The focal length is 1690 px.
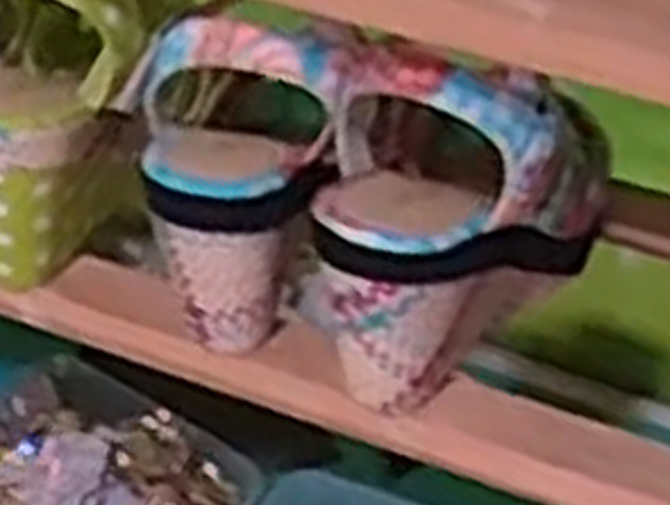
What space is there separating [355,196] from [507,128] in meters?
0.06

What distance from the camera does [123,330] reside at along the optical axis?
0.71 meters

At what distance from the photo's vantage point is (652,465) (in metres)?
0.65

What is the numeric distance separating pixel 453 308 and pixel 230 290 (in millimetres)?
90

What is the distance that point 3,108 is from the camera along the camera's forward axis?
0.66 metres

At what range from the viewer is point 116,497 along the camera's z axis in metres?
0.85

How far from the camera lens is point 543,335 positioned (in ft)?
3.46

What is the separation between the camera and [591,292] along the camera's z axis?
103.1 cm

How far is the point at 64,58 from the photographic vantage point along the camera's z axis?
780 mm

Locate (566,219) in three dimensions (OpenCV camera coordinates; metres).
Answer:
(0.095, -0.013, 0.698)

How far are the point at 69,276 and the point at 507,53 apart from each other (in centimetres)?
25.6

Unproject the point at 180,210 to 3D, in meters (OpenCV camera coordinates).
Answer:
(-0.057, -0.016, 0.628)

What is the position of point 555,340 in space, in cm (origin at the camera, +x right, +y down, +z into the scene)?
(13.7, 5.5, 105.6)

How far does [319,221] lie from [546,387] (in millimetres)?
488

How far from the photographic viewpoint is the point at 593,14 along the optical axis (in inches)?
20.96

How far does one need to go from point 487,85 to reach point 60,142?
0.17 metres

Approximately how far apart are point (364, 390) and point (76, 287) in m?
0.14

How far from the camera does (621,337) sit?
1.04 metres
